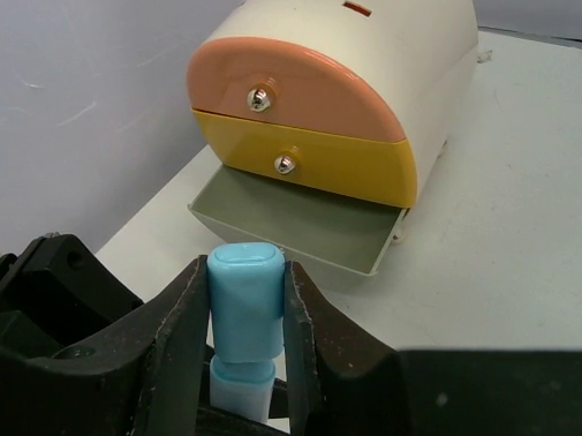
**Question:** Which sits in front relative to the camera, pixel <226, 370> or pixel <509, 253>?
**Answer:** pixel <226, 370>

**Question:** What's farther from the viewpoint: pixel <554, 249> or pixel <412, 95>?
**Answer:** pixel <554, 249>

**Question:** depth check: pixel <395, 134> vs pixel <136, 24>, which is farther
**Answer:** pixel <136, 24>

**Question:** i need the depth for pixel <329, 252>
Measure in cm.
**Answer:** 49 cm

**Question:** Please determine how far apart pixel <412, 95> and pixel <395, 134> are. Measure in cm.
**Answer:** 4 cm

